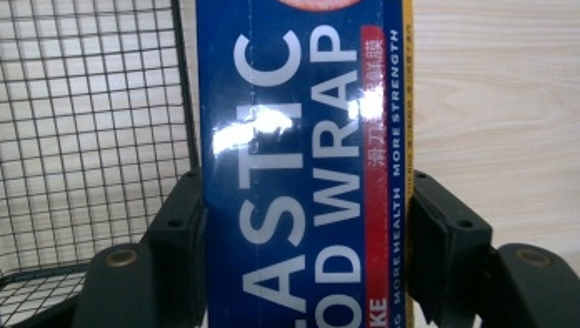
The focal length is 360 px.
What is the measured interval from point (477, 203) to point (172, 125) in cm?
26.0

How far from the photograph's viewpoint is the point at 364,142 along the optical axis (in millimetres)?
79

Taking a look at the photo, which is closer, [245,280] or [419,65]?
[245,280]

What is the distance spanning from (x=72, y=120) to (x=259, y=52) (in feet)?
0.71

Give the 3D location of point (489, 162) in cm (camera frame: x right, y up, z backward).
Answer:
(16.8, 0.1, -31.6)

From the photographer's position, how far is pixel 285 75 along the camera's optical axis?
79 mm

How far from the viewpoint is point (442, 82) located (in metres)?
0.30

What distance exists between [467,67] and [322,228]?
10.78 inches

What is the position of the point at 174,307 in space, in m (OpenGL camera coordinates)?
(-0.024, -0.030, -0.073)

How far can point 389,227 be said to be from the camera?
80 millimetres

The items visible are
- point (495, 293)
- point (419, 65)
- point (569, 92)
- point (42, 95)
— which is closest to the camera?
point (495, 293)

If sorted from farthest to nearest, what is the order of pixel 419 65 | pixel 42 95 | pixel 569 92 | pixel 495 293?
pixel 569 92
pixel 419 65
pixel 42 95
pixel 495 293

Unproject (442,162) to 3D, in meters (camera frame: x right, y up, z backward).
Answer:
(0.125, 0.001, -0.306)

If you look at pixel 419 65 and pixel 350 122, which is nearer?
pixel 350 122

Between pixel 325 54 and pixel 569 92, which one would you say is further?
pixel 569 92

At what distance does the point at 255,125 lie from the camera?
7.9 cm

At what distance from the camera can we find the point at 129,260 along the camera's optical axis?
0.06m

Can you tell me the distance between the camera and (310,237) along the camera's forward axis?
3.15 inches

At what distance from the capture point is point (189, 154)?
0.26 metres

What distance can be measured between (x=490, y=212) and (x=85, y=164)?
1.082 feet

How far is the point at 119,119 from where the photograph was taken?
24.7 cm

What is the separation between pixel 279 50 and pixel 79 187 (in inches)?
8.96
